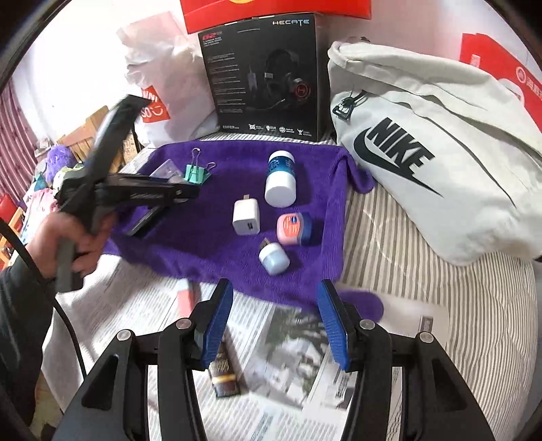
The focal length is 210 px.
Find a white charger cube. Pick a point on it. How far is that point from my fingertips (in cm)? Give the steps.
Where the fingertips would meet: at (277, 288), depth ≈ 12.9 cm
White charger cube: at (245, 222), depth ≈ 21.6 cm
Forward = object depth - fingertip depth = 21.6 - 12.9 = 8.7 cm
Right of the fingertips ≈ -3.2 cm
Down from the fingertips ≈ -4.5 cm
Distance = √(forward² + right² + down²) = √(8.7² + (-3.2)² + (-4.5)²) = 10.3 cm
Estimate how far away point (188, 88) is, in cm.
30.2
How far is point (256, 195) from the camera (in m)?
0.266
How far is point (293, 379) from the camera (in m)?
0.141
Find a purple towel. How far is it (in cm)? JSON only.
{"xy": [194, 242], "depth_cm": 23.2}
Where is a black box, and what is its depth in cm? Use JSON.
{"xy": [266, 68], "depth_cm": 26.0}
